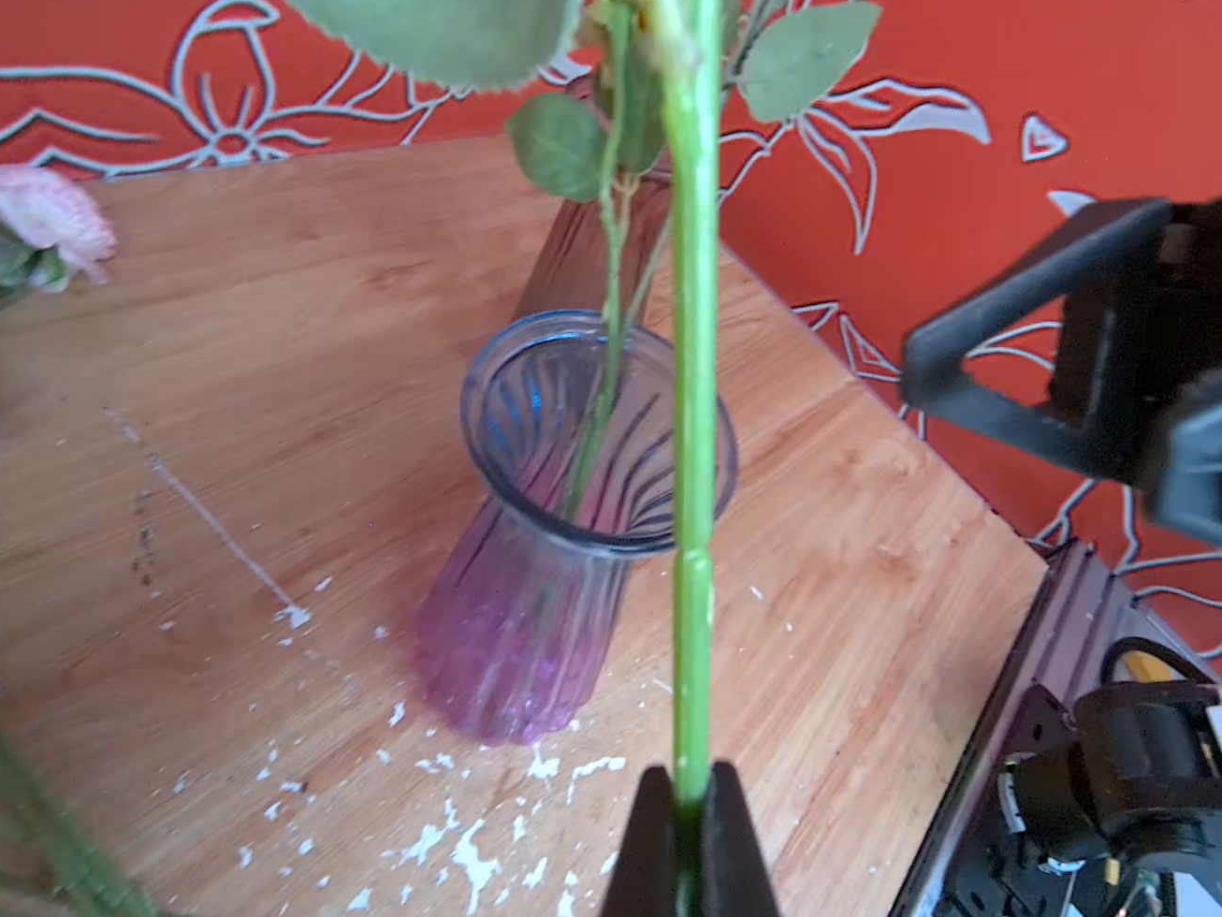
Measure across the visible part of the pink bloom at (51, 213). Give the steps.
Real span ≈ 4.4 cm
Opposite edges: (33, 248), (69, 181)
Span in the image = √((69 − 33)² + (248 − 181)²) = 76 px
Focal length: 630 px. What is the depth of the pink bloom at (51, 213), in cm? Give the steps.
Distance from the camera = focal length × real span ÷ span in the image = 630 × 4.4 ÷ 76 = 36.5 cm
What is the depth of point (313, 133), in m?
0.574
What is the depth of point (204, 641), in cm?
32.9
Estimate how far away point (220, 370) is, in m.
0.419
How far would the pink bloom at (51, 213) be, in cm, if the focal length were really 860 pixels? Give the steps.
Distance from the camera = focal length × real span ÷ span in the image = 860 × 4.4 ÷ 76 = 49.8 cm
